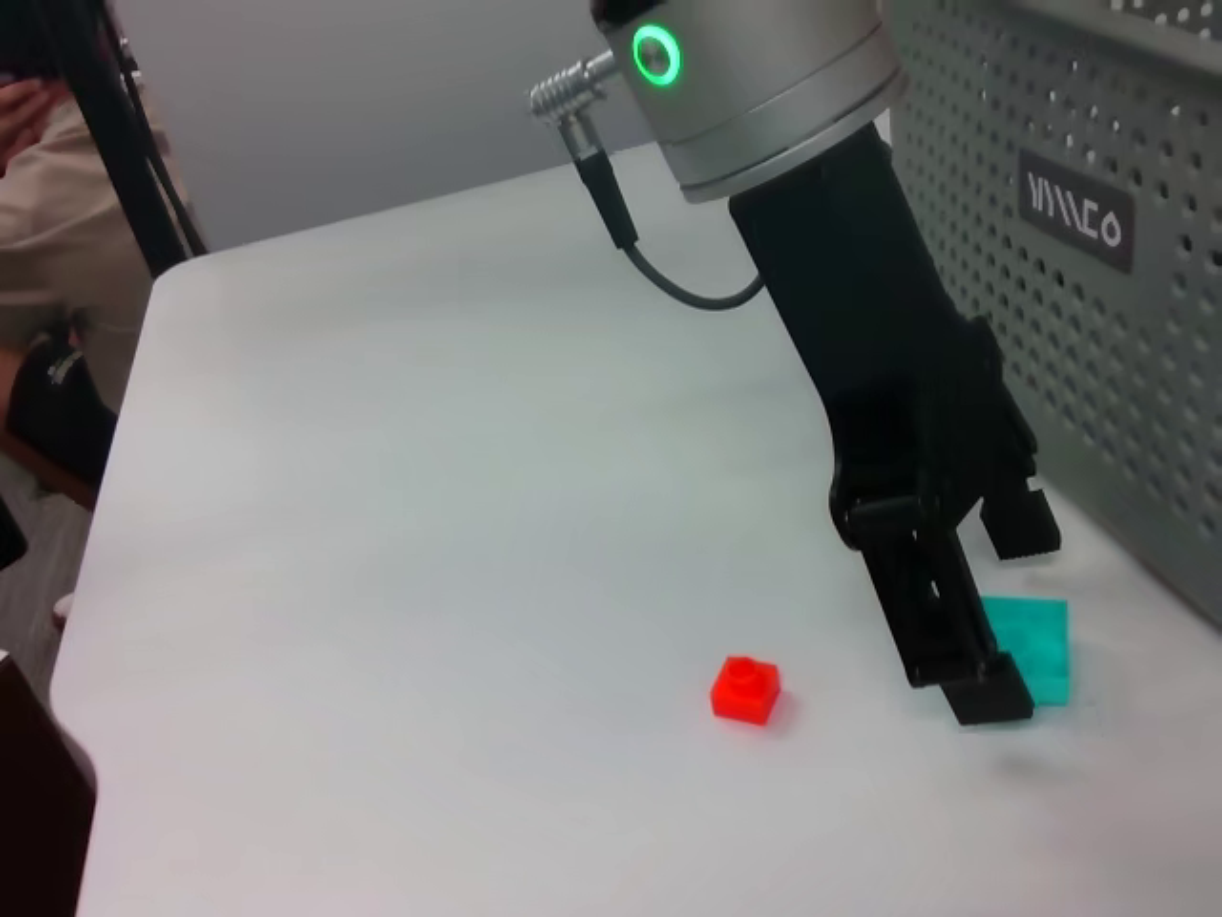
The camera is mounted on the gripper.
To place the small red block at (x=745, y=696) at the teal block at (x=1028, y=625), the robot would have to move it horizontally to the right in the image.
direction to move the small red block at (x=745, y=696) to reach the dark label, left or right: right
Looking at the image, the small red block at (x=745, y=696) is positioned relative to the dark label in this vertical direction: down.
Toward the dark label, the teal block at (x=1028, y=625) must move in the image in this vertical direction: up.
